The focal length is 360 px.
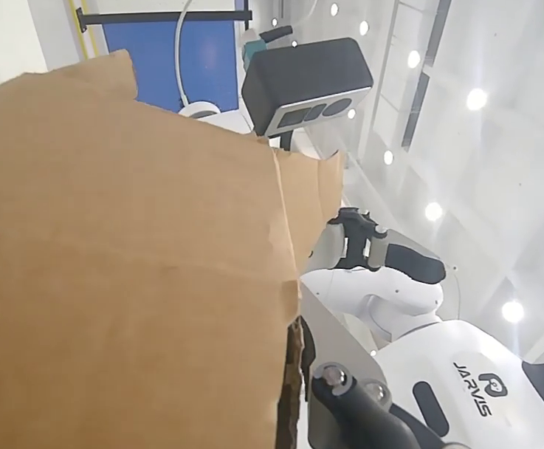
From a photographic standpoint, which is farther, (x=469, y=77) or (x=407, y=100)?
(x=407, y=100)

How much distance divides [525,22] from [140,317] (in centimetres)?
539.0

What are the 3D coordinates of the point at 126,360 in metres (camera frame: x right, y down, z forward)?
(-0.025, 0.023, 0.058)

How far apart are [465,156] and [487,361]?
207.72 inches

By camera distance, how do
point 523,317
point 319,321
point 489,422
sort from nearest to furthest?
1. point 319,321
2. point 489,422
3. point 523,317

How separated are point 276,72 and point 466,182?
5499 mm

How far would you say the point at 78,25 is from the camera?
264.0 centimetres

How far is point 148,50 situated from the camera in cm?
284.3

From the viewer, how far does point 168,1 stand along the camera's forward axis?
2.68 metres

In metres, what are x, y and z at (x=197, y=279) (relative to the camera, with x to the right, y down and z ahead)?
(-0.015, 0.011, 0.069)

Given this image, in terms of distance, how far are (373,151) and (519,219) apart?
9.747 ft

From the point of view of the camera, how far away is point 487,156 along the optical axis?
4652mm

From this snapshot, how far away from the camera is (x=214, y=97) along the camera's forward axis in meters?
3.13

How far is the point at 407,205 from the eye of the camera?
19.584ft

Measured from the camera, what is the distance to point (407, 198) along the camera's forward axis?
5.95m

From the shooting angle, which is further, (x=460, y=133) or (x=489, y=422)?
(x=460, y=133)

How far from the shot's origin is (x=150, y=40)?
280.5 centimetres
